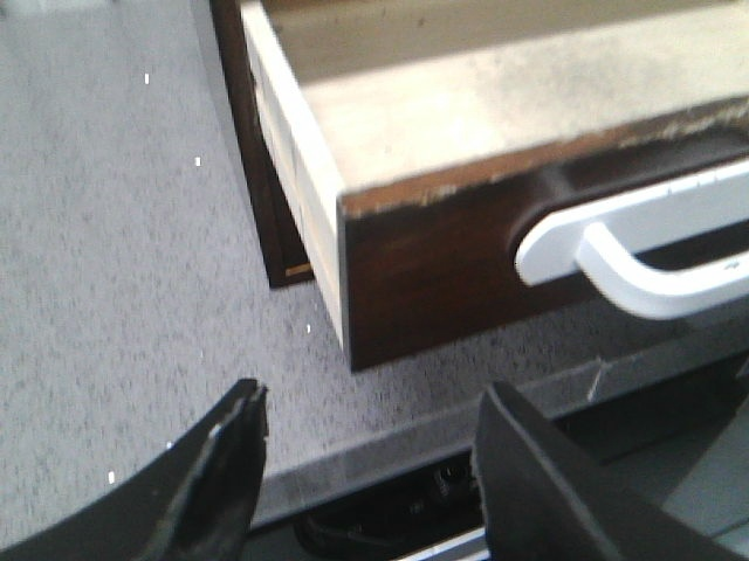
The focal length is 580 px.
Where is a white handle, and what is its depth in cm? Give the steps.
Pixel: (591, 239)
Edge pixels: (626, 192), (661, 318)
Span in pixels = sqrt((661 - 626)**2 + (318 - 192)**2) = 131 px
Real span ~ 3.9 cm
Distance = focal length * real span / span in pixels = 580 * 3.9 / 131 = 17.3 cm
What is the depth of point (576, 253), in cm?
18.2
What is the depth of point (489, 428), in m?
0.10
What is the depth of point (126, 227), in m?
0.42
